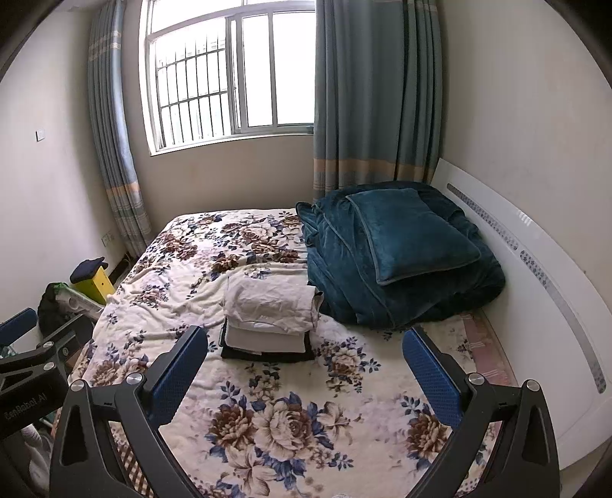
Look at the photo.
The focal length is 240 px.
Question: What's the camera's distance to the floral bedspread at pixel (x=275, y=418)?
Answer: Roughly 630 millimetres.

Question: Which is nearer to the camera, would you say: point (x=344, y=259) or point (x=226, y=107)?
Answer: Point (x=344, y=259).

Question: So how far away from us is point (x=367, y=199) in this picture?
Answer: Roughly 1210 millimetres.

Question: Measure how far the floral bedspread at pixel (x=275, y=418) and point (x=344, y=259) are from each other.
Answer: Roughly 690 millimetres.

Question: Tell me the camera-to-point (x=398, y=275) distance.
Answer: Roughly 773 millimetres.

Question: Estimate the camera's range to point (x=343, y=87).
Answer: Roughly 1222 millimetres.

